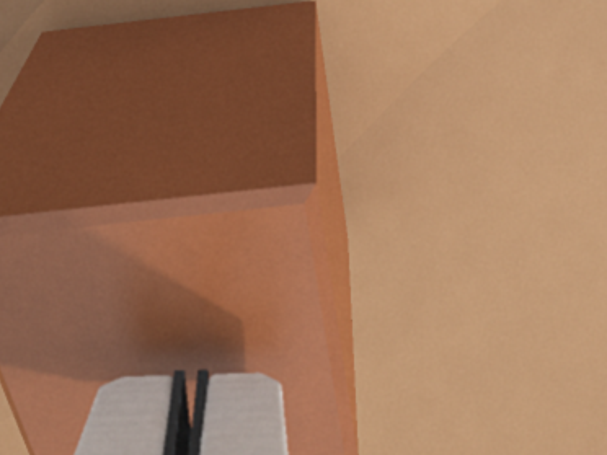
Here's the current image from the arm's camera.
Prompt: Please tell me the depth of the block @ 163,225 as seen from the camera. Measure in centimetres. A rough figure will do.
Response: 8

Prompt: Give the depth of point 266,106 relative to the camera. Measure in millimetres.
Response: 95

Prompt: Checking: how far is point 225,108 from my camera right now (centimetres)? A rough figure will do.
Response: 10

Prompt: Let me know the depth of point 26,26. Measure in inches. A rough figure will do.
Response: 5

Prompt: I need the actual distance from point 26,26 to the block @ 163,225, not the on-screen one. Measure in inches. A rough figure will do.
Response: 2

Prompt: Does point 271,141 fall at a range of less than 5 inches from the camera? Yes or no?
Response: Yes.

